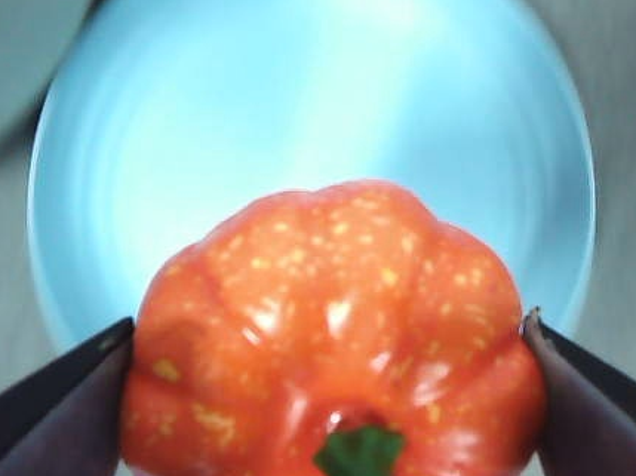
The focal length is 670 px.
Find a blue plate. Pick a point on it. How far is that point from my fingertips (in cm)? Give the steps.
Where the fingertips would meet: at (329, 335), depth: about 13.4 cm
Blue plate: at (307, 46), depth: about 26.4 cm
Forward = object depth - fingertip depth = 26.4 - 13.4 = 13.0 cm
Right of the fingertips: about -0.9 cm
Down from the fingertips: about -8.9 cm
Total distance = sqrt(forward^2 + right^2 + down^2) = sqrt(13.0^2 + (-0.9)^2 + (-8.9)^2) = 15.8 cm
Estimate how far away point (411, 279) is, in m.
0.106
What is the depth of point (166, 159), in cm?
26.4
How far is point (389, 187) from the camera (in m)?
0.117
